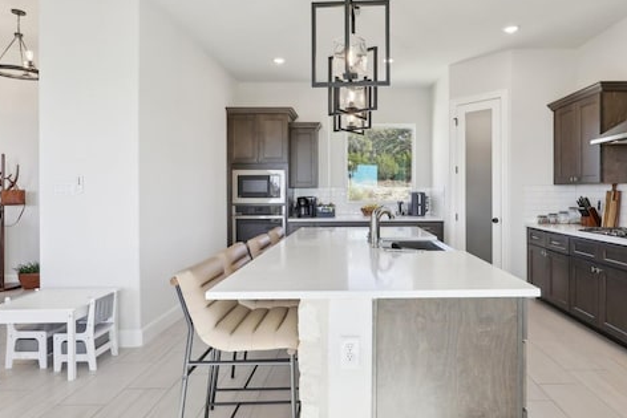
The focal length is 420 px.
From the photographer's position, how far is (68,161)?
3.57 meters

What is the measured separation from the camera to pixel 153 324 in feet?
12.6

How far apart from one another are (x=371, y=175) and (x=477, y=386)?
5120 millimetres

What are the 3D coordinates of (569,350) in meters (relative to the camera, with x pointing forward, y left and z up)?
(3.18, -1.99, -1.11)

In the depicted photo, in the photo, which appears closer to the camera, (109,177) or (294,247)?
(294,247)

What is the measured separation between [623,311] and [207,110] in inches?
183

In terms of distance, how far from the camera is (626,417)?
2229 millimetres

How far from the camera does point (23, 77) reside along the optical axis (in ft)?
15.5

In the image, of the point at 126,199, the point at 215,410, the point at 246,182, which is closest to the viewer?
the point at 215,410

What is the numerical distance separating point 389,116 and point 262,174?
2.21m

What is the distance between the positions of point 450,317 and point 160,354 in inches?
101

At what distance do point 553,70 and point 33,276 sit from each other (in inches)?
267

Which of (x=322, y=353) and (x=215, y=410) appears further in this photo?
(x=215, y=410)

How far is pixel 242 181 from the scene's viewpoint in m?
6.01

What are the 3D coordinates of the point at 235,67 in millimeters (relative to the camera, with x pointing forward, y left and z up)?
(5753, 1031, 1923)

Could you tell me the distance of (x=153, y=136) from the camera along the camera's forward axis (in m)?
3.77

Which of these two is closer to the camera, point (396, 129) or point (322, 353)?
point (322, 353)

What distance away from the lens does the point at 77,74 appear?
11.6ft

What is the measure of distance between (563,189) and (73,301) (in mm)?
4873

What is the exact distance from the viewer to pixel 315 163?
20.5 feet

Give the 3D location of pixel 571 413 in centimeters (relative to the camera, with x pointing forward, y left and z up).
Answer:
(230, -145, -114)

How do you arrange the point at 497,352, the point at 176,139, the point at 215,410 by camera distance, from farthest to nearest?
1. the point at 176,139
2. the point at 215,410
3. the point at 497,352

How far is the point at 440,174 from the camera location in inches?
236
